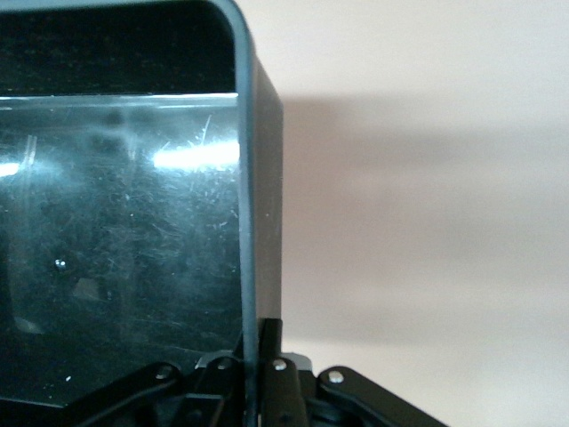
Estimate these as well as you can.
> What's the range from the camera to the point at column 366, row 136 in centimetres?
31.3 cm
> Depth reading at the point at column 118, row 334 in centimetres?
26.3 cm
> Depth reading at the point at column 342, row 176 in centimetres?
32.8 cm
